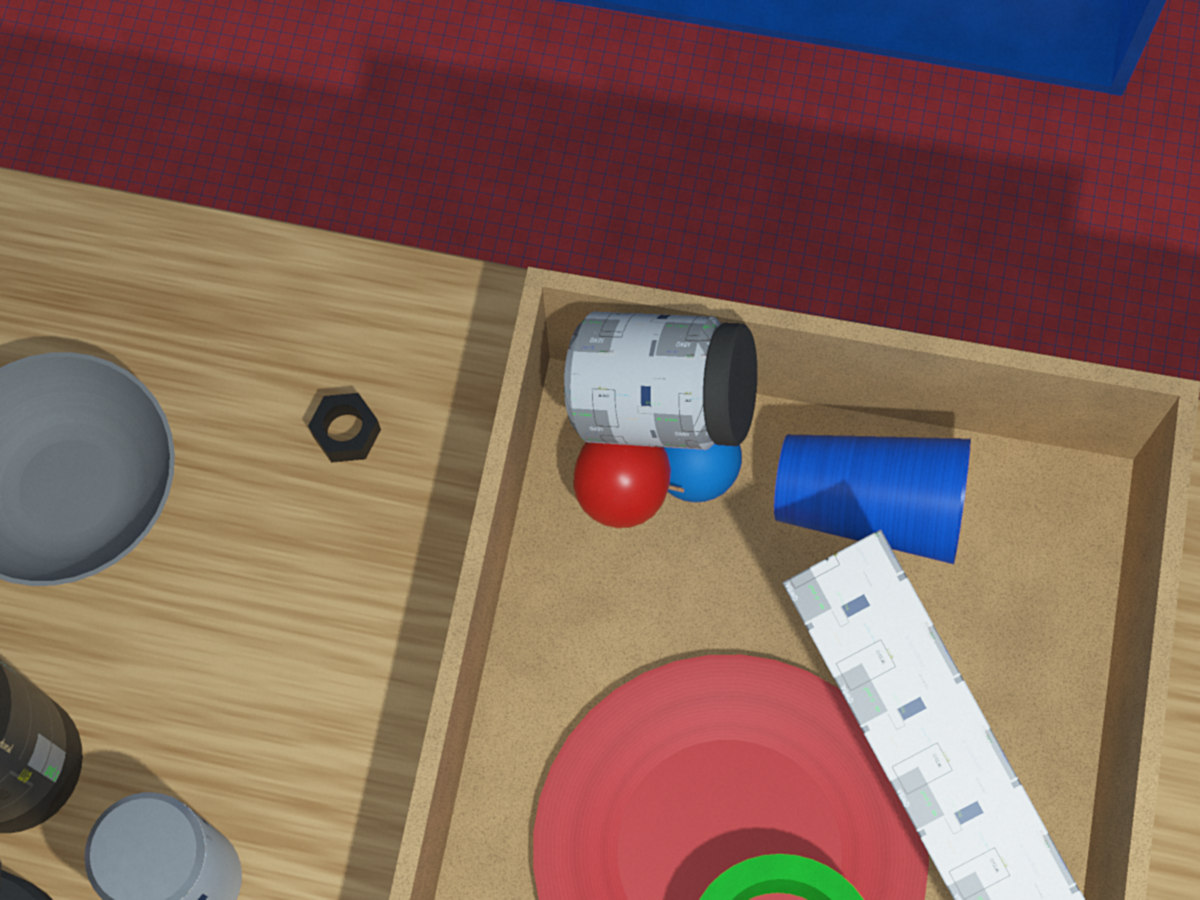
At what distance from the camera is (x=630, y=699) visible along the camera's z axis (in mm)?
1256

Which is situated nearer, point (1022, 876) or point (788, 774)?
point (1022, 876)

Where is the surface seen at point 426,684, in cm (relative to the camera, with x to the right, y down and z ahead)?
(-10.7, 14.5, 128.0)

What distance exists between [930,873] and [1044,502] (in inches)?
9.68

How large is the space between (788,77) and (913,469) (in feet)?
3.923

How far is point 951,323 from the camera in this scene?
221.8cm

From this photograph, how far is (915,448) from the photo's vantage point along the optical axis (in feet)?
3.969

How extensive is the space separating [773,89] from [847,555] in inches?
51.62

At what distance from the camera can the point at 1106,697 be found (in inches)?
49.88

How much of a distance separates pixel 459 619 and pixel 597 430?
5.33 inches

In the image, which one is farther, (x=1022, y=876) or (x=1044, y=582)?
(x=1044, y=582)

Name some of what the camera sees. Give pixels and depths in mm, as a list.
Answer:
- jar [661,380]: 1171 mm
- nut [338,409]: 1325 mm

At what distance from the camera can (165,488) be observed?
1276 mm

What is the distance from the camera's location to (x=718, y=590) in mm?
1294

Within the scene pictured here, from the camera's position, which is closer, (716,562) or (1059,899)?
(1059,899)

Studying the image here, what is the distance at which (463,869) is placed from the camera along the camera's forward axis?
4.070 ft

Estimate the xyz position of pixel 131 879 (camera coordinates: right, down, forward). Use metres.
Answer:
(-0.254, 0.233, 1.124)

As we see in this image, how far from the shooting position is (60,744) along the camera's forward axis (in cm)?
121.8
